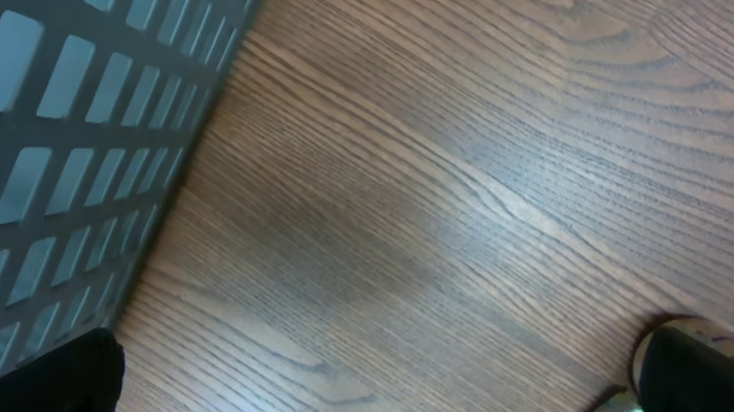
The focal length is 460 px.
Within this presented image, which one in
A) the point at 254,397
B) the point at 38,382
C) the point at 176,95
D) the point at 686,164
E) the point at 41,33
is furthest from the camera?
the point at 254,397

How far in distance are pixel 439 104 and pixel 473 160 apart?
4.2 centimetres

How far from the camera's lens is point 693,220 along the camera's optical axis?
11.21 inches

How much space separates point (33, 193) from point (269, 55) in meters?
0.182

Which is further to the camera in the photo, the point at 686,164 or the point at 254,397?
the point at 254,397

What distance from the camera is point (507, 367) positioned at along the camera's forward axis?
301 millimetres

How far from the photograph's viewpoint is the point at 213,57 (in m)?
0.242

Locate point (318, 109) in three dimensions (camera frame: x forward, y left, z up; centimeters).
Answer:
(29.6, 3.2, 6.2)

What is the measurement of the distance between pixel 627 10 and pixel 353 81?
17.4 centimetres

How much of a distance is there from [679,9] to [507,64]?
108 millimetres

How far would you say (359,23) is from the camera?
29.0 centimetres

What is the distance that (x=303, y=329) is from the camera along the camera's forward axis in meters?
0.309

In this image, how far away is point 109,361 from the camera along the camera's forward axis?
9.1cm

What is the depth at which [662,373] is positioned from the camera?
91mm

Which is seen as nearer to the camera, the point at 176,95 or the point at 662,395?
the point at 662,395

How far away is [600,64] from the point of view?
0.281 metres

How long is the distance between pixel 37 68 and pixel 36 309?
0.106 m

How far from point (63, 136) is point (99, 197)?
4.9 cm

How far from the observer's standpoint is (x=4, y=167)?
0.420 ft

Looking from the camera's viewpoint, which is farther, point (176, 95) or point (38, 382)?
point (176, 95)

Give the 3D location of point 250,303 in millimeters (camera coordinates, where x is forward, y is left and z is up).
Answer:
(310, 78, -65)

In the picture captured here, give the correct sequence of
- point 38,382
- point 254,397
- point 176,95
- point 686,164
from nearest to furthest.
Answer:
point 38,382
point 176,95
point 686,164
point 254,397

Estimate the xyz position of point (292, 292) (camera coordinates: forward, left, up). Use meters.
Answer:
(0.307, 0.049, -0.057)
